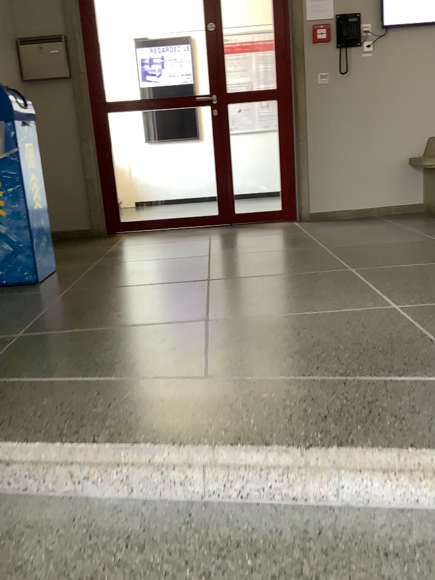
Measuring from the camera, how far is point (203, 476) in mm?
1300

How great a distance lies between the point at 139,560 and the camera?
112 cm

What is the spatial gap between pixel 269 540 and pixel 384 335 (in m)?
0.86

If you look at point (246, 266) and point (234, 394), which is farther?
point (246, 266)

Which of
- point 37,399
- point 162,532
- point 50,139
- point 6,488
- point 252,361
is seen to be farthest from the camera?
point 50,139

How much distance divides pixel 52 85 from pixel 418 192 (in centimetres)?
317

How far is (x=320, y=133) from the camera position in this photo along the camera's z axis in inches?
179

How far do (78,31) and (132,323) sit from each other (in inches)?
126

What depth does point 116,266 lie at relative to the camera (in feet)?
10.9

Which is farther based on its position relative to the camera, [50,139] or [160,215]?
[160,215]

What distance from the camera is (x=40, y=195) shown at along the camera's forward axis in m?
3.00

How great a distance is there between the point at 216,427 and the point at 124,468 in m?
0.26

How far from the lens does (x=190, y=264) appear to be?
10.5 feet

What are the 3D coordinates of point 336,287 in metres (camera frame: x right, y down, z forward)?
(0.54, -0.01, 2.46)

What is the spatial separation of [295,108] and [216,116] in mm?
659

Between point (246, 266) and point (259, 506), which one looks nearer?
point (259, 506)

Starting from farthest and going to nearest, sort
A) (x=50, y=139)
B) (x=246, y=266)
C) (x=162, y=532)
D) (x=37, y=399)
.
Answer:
(x=50, y=139), (x=246, y=266), (x=37, y=399), (x=162, y=532)

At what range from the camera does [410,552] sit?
1089mm

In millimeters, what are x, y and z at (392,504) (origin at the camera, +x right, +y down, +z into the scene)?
(384, 470, 1208)

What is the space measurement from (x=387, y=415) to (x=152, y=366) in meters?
0.73

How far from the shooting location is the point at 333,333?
6.12 feet

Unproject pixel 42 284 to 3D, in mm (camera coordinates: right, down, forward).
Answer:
(-938, -29, 2924)

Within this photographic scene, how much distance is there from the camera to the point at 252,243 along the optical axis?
378 cm
